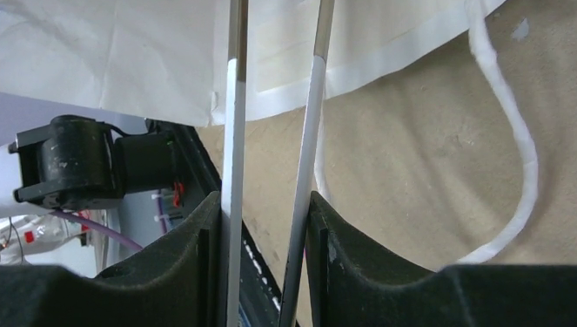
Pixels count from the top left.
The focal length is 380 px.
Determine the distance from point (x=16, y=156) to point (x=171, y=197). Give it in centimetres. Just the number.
17.2
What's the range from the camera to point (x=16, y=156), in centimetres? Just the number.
32.8
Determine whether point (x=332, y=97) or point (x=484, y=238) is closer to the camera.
point (x=484, y=238)
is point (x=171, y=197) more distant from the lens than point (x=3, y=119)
No
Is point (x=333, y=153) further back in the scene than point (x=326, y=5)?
Yes
